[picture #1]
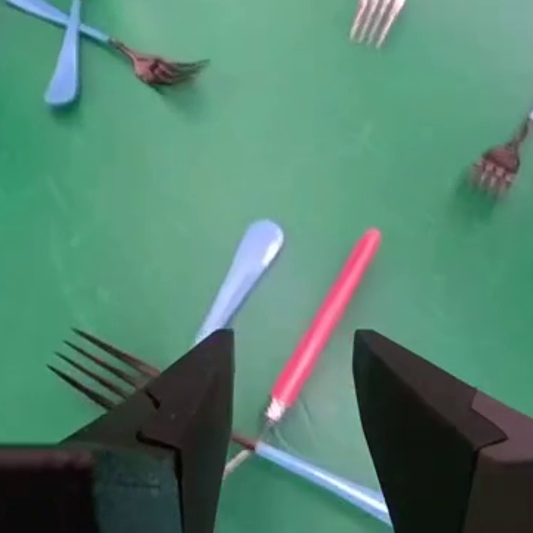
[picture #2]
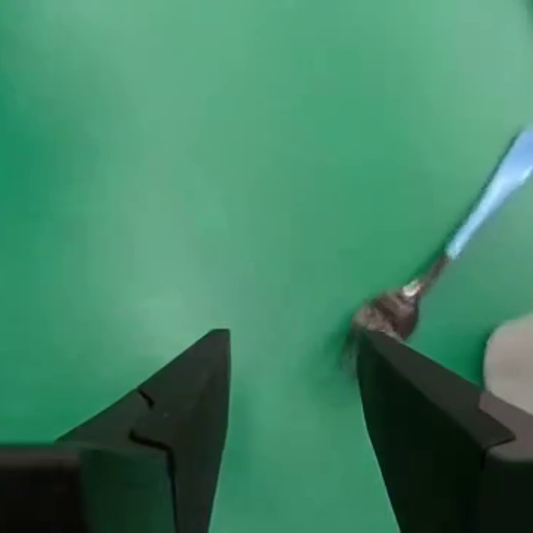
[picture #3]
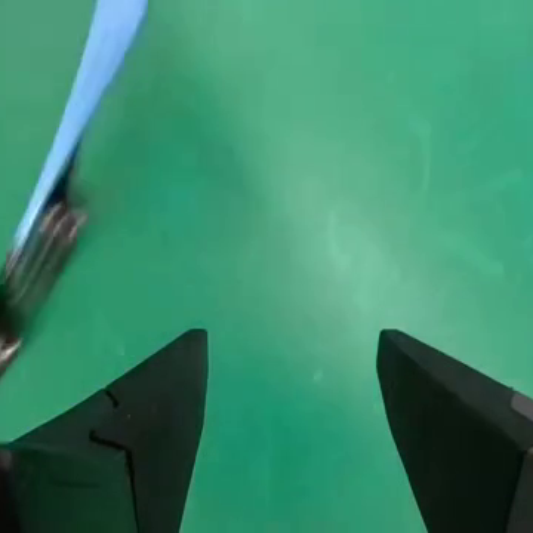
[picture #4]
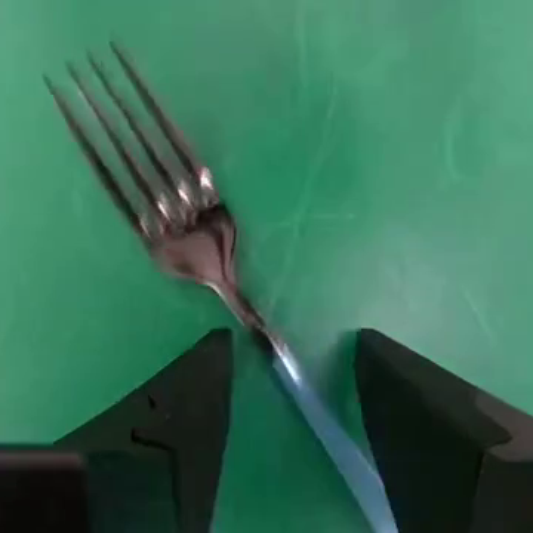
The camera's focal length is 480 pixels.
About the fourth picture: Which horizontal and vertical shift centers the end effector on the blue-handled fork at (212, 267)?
Left by 0.019 m, up by 0.017 m

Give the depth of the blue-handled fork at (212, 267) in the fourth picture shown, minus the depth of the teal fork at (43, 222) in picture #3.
-0.116 m

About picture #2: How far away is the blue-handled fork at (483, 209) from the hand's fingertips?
0.150 m

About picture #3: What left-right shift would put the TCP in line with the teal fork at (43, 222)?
Left by 0.108 m

